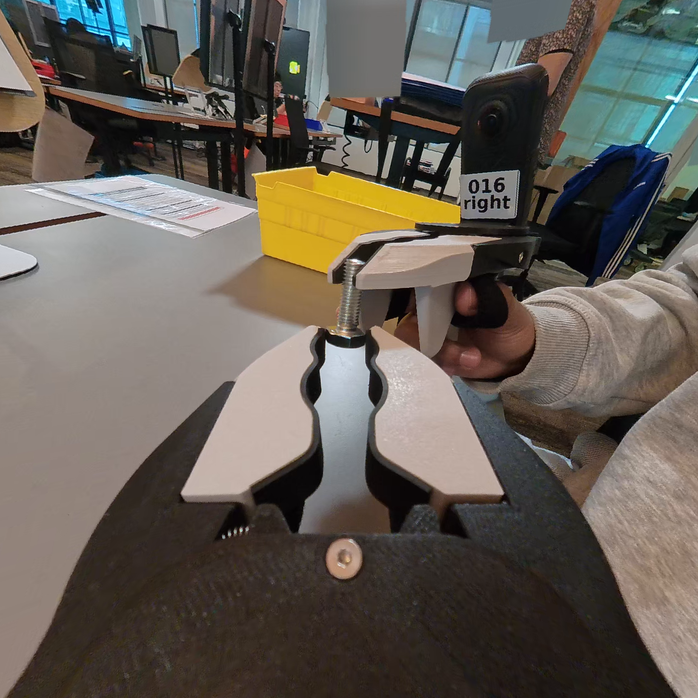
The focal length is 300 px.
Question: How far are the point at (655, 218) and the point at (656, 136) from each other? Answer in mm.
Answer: 1373 millimeters

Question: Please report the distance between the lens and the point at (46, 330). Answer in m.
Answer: Its depth is about 0.246 meters.

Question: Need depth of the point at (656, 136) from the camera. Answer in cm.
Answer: 409.6 centimeters from the camera.

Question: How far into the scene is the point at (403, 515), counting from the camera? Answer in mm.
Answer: I'd estimate 73 millimeters.

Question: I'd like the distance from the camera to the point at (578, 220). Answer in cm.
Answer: It's about 201.8 centimeters away.

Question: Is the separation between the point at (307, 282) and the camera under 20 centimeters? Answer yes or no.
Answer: No.

